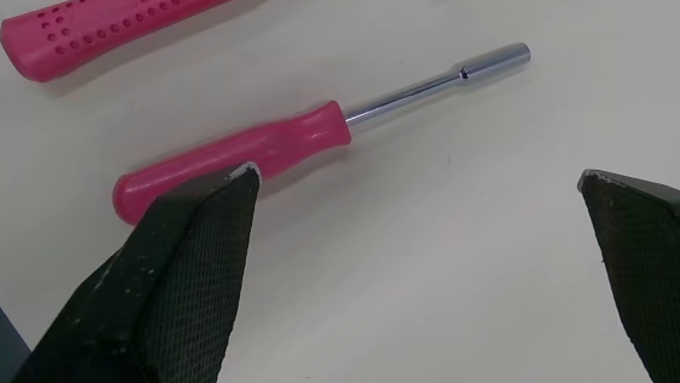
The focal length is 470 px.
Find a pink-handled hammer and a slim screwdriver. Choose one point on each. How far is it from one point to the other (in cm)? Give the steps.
Pink-handled hammer: at (49, 41), depth ≈ 15.6 cm
Slim screwdriver: at (278, 144), depth ≈ 17.0 cm
Gap across the image ≈ 8.1 cm
Depth gap = 17.0 - 15.6 = 1.4 cm
Distance = √(gap across the image² + depth gap²) = √(8.1² + 1.4²) = 8.2 cm
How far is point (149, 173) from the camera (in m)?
0.16
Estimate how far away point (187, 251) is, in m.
0.07
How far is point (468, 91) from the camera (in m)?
0.20
